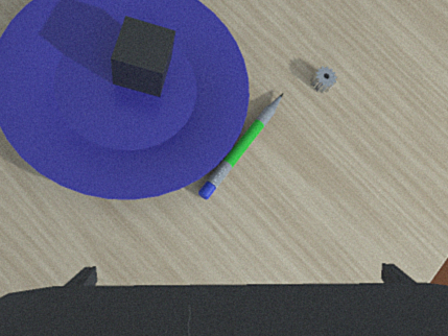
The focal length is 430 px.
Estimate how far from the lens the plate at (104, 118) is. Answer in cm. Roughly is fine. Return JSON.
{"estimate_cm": 36}
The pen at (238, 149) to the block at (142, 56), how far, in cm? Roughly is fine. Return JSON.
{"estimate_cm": 11}
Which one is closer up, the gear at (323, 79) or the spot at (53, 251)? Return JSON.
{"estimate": "spot at (53, 251)"}
